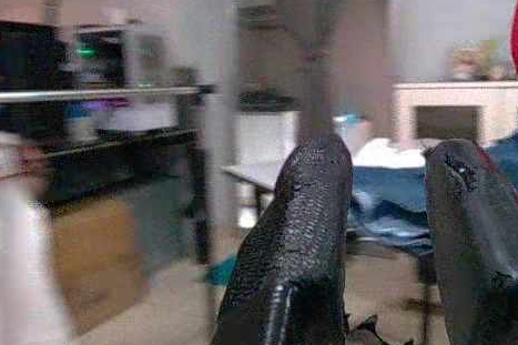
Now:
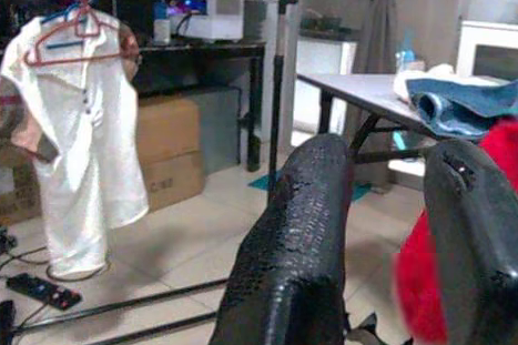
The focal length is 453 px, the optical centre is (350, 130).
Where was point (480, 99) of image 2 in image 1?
[412, 188]
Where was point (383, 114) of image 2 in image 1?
hidden
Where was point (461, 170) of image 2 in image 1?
on the gripper
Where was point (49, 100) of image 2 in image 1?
out of view
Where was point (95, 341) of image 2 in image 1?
out of view
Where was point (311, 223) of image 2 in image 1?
on the gripper
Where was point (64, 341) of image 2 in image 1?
out of view
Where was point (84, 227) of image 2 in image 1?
out of view
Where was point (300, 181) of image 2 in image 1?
on the gripper
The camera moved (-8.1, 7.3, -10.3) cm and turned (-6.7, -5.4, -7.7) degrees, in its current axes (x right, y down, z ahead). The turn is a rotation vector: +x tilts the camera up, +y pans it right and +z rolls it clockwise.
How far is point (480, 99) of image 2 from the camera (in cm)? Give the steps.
In image 1: (412, 188)
Lens distortion: small
Without the rotation = (412, 188) rotated by (6.7, 5.4, 7.7) degrees = (450, 146)
Shift in y = 146 - 99 = 47 px
Pixels from centre = 146 - 130 = 16 px
Depth = (focal length * move down - pixels from centre * move ahead) / shift = (453 * 7.3 - 16 * (-10.3)) / 47 = (3306.9 - (-164.8)) / 47 = 3471.7 / 47 = 73.9 cm
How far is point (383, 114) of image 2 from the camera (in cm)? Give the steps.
In image 1: hidden, so can't triangulate
Depth ~ 83.8 cm
